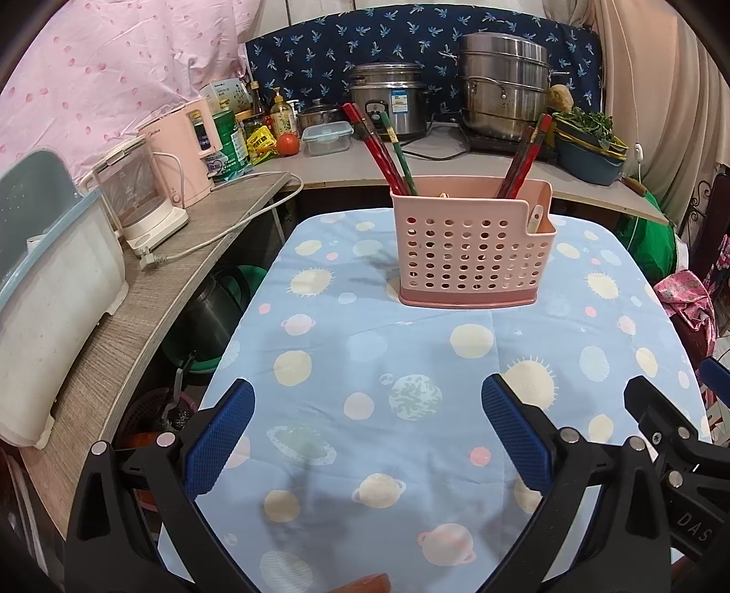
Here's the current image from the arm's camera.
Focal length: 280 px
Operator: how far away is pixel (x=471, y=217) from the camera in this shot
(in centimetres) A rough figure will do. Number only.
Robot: 25
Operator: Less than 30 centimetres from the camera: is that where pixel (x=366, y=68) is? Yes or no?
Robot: no
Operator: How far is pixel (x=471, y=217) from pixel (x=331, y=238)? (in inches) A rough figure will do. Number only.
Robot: 11
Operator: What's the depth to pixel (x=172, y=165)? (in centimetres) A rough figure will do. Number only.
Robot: 47
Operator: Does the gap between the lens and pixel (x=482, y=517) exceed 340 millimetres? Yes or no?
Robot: no
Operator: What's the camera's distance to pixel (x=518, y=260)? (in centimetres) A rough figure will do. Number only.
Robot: 28
